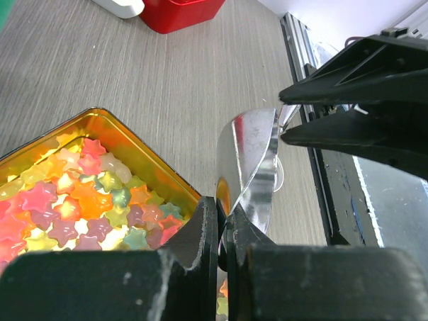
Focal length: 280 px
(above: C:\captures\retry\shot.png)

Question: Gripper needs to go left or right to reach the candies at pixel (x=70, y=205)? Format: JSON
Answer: {"estimate": "left"}

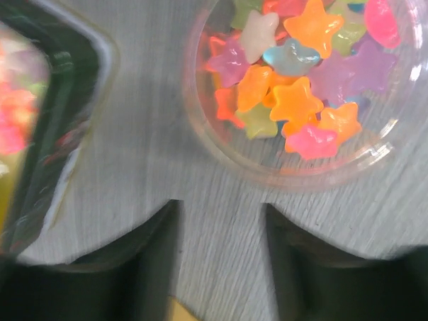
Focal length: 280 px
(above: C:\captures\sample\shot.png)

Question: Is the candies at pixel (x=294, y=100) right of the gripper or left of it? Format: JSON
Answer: {"estimate": "right"}

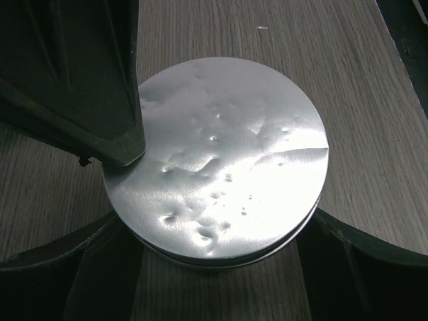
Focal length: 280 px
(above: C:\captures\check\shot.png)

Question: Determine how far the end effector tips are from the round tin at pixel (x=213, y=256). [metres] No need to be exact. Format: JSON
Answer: {"estimate_m": 0.06}

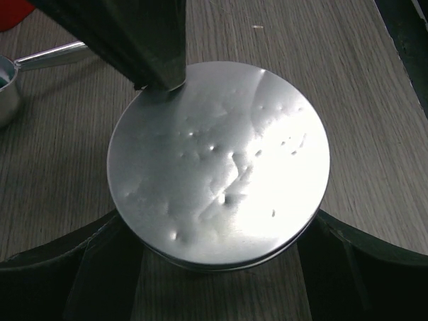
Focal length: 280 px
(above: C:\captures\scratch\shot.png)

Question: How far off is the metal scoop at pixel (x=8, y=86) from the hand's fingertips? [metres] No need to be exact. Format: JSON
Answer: {"estimate_m": 0.14}

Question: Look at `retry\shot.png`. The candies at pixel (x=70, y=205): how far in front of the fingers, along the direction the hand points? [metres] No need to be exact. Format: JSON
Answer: {"estimate_m": 0.04}

